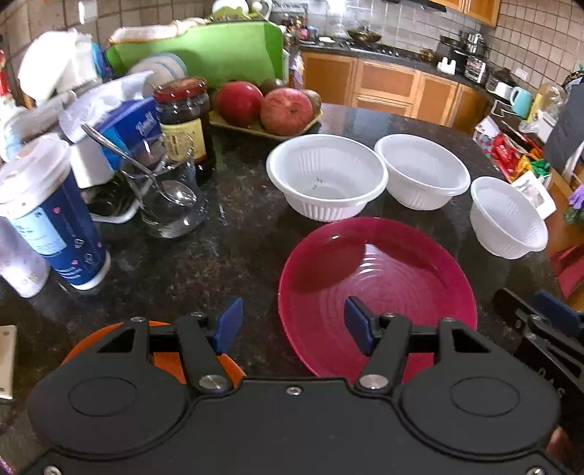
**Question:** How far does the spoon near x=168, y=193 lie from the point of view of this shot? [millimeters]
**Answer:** approx. 254 millimeters

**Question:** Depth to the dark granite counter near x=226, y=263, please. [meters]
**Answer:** approx. 0.261 meters

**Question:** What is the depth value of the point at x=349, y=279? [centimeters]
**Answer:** approx. 25.1 centimeters

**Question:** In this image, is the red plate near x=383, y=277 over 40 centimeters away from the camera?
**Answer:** no

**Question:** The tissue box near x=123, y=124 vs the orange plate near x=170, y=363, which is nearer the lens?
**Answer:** the orange plate

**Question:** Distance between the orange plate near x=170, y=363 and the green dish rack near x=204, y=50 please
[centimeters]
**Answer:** approx. 55.4 centimeters

